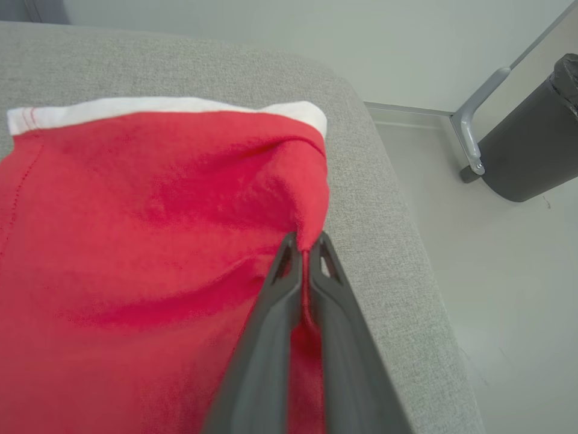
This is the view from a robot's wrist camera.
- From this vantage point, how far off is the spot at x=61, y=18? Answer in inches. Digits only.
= 18.6
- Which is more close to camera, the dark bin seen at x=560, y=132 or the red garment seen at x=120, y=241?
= red garment
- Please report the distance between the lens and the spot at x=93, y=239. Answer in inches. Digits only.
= 5.2
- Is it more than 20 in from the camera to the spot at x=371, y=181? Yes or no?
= no
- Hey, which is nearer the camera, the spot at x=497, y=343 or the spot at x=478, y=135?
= spot at x=497, y=343
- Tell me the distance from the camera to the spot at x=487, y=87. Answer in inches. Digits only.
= 29.3
